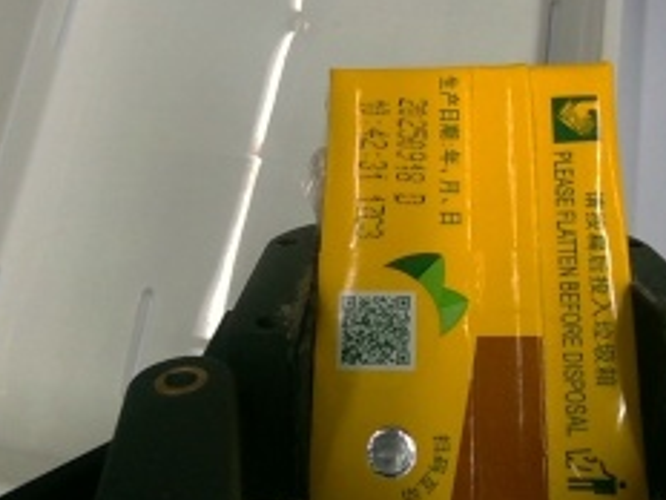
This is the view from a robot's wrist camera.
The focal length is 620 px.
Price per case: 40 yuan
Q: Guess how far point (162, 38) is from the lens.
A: I'd say 23.0 centimetres.
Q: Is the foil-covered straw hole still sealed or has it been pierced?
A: It looks still sealed.
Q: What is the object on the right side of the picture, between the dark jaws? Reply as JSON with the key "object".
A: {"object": "yellow drink carton"}
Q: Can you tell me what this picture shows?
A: A dark gripper is holding a yellow carton with printed text, a QR code and a silver foil dot, in front of a pale, shiny surface.
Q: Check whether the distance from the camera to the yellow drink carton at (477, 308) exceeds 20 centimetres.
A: No
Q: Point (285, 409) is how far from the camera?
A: Estimated at 7.5 centimetres.
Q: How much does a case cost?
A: 40 yuan
